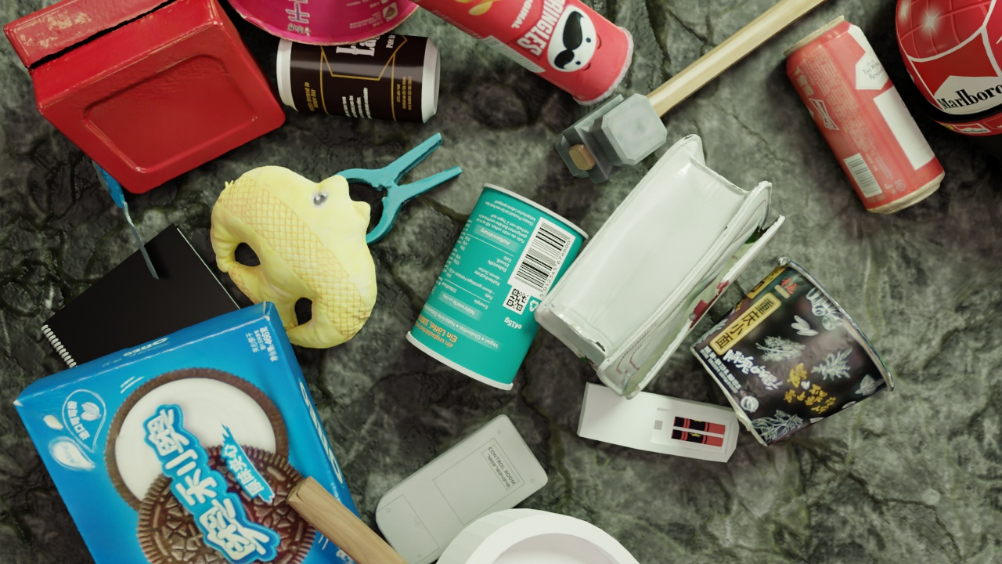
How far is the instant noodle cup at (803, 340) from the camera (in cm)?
60.6
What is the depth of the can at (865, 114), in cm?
62.9
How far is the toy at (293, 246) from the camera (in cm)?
61.4
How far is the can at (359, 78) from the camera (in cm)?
61.6
